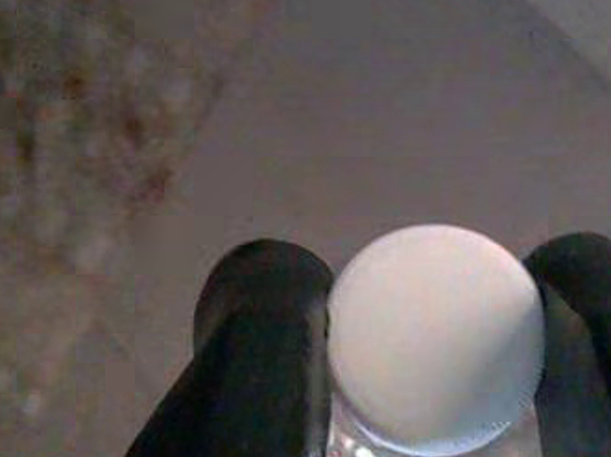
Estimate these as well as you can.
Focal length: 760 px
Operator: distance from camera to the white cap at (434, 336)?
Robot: 85 millimeters
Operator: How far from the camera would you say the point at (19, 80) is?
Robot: 752 millimeters
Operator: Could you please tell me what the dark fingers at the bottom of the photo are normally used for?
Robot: Gripping and holding objects
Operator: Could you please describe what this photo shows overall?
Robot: The view looks down on a plain, greyish-brown surface, with a mottled brown and pale area on the left. In the foreground, dark gripper fingers sit on either side of a clear object with a round, white top. The picture is rather blurry.
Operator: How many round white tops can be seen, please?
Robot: There is one round white top.
